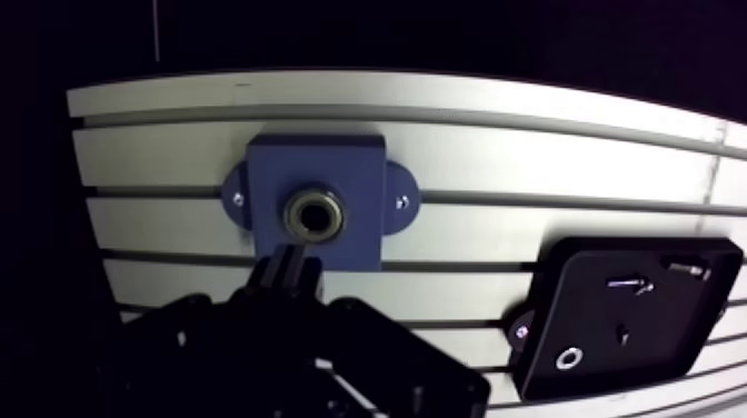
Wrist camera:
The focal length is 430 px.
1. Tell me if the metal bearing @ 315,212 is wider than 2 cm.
Yes.
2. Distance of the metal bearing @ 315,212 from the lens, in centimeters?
Roughly 23.1 cm.
